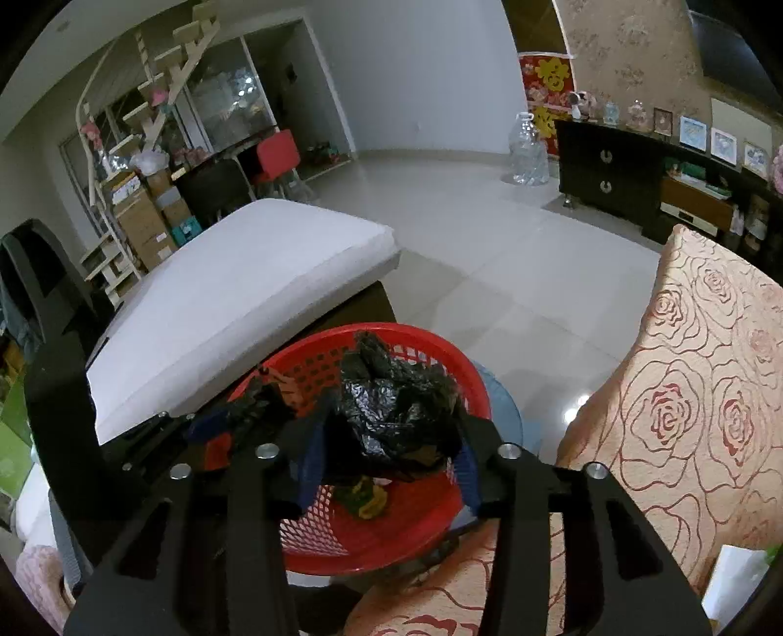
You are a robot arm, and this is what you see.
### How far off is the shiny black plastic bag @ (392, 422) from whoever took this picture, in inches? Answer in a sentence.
The z-distance from the camera to the shiny black plastic bag @ (392, 422) is 3.7 inches.

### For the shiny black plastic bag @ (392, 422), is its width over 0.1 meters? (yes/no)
no

